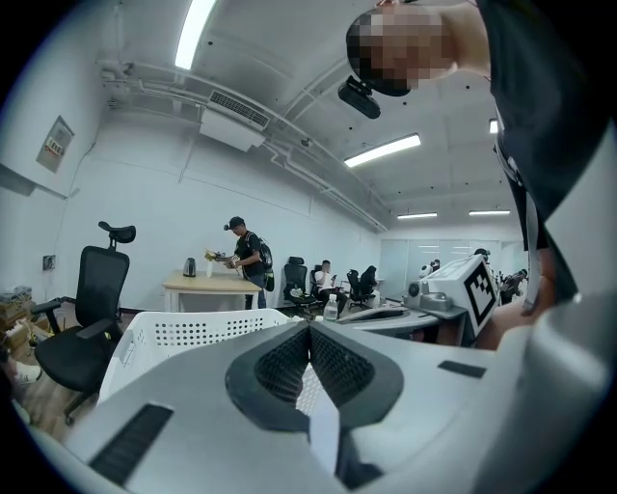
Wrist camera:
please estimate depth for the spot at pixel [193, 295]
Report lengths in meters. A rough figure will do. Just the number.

1.9

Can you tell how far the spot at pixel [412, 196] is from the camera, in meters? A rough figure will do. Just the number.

3.8

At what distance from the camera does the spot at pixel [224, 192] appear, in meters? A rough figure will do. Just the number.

2.1

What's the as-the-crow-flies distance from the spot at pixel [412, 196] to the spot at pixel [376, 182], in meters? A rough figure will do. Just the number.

1.3

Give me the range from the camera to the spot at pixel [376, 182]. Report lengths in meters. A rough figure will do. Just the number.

3.8

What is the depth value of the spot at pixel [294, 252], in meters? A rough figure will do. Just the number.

3.1

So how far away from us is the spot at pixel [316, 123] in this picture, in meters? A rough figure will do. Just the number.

2.2

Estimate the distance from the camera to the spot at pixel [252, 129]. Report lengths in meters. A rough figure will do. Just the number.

1.7

